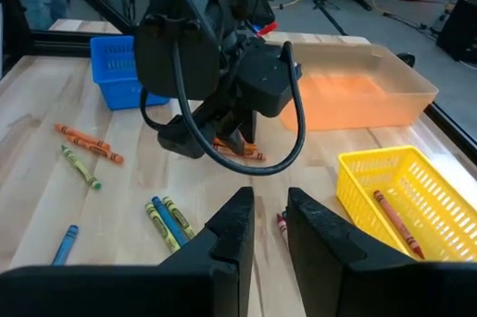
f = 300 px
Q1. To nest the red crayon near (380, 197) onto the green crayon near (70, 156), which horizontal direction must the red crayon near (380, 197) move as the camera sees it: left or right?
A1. left

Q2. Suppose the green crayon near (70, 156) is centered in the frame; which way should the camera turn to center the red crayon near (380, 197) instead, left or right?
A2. right

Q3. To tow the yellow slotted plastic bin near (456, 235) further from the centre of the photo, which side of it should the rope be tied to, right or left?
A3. right

